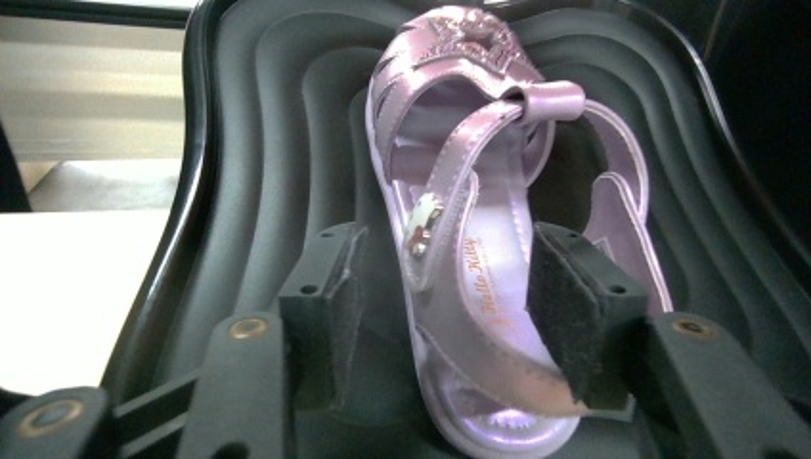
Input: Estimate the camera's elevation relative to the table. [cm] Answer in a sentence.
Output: The camera is at 23.1 centimetres.
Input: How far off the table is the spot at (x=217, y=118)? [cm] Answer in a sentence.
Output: It's 16.5 centimetres up.
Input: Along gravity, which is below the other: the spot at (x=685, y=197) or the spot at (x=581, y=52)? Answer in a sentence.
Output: The spot at (x=685, y=197) is lower.
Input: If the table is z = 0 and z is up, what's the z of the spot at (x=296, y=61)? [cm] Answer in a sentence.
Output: Its height is 18.3 centimetres.
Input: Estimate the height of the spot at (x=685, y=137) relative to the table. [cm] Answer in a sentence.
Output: Its height is 16.7 centimetres.
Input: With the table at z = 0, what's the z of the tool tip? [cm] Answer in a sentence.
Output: The drop is 16.3 centimetres.
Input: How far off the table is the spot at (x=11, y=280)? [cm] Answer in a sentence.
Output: It's 0.0 centimetres up.
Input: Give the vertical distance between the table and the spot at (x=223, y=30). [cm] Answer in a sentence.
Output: It's 19.2 centimetres up.
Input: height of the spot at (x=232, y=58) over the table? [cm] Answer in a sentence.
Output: Its height is 18.2 centimetres.
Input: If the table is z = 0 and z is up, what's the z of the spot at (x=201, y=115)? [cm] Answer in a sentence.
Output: Its height is 16.7 centimetres.
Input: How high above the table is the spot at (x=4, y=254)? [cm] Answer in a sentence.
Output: Its height is 0.0 centimetres.
